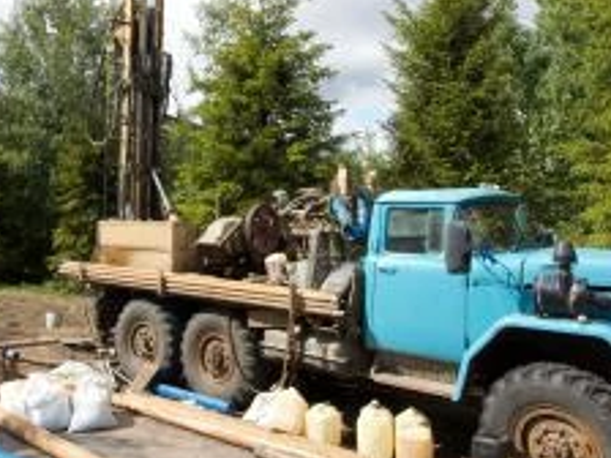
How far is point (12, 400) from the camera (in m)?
7.129
